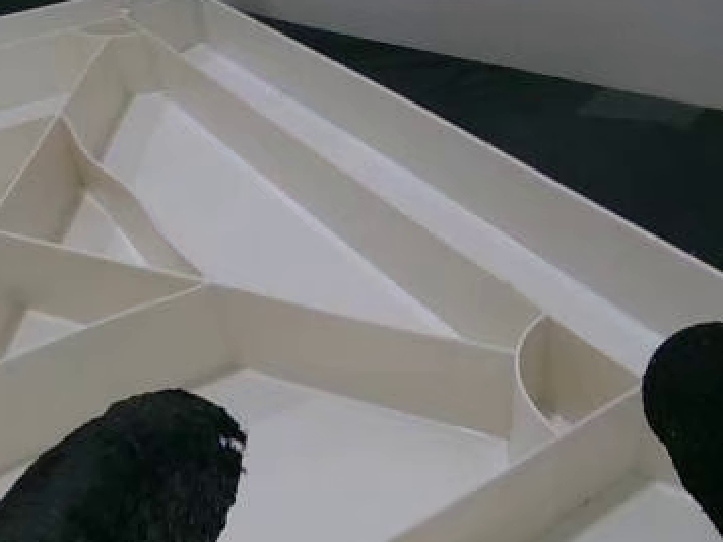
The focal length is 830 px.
I'd like the distance from the camera to the point at <204, 84>. Use mm. Reply in plain English.
The estimated depth of the point at <204, 84> from the camera is 416 millimetres.
Which of these is closer to the viewer: the point at <529, 335> or the point at <206, 63>? Reply in plain English.
Weighing the point at <529, 335> against the point at <206, 63> for camera distance, the nearer is the point at <529, 335>.
How far does the camera sit from the point at <346, 376> in mm? Reply in plain English.
The camera depth at the point at <346, 376> is 247 millimetres.
camera to the point at <419, 437> distance pls
Use mm. Reply in plain English.
The camera sees the point at <419, 437> at a depth of 235 millimetres.
What distance is the point at <498, 504> from the camera at in mm? Reply in plain English.
The point at <498, 504> is at a depth of 182 millimetres.
How far into the scene is the point at <496, 21>, counting from the camera in mm? Reply in plain English.
The distance between the lens and the point at <496, 21> is 472 millimetres.
